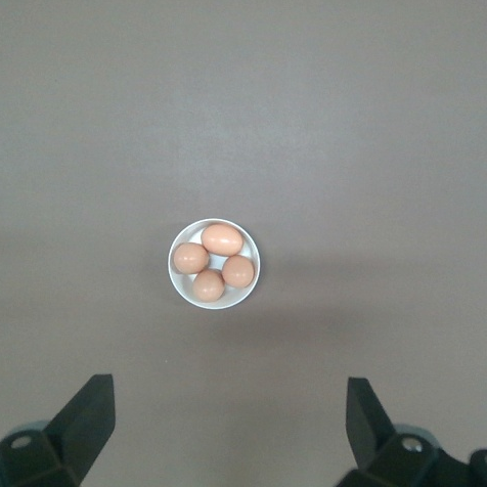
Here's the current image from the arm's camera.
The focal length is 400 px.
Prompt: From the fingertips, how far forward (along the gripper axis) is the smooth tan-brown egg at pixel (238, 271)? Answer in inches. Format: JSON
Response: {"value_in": 13.7}

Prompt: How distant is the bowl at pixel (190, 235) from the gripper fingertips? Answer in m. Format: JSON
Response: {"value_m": 0.391}

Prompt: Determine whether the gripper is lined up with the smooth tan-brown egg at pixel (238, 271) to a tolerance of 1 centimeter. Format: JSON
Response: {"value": false}

